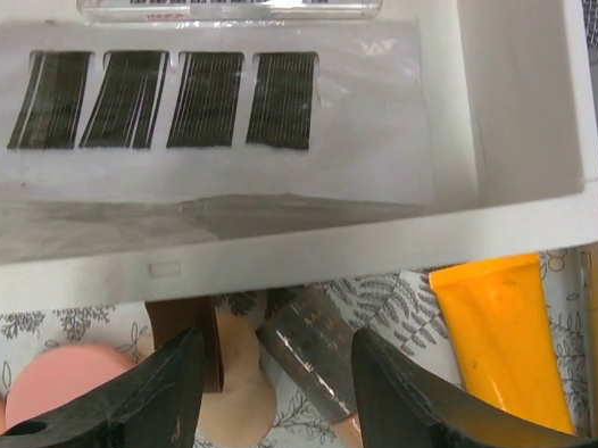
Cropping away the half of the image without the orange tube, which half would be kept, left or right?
Right
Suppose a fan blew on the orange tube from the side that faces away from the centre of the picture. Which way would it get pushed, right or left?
Left
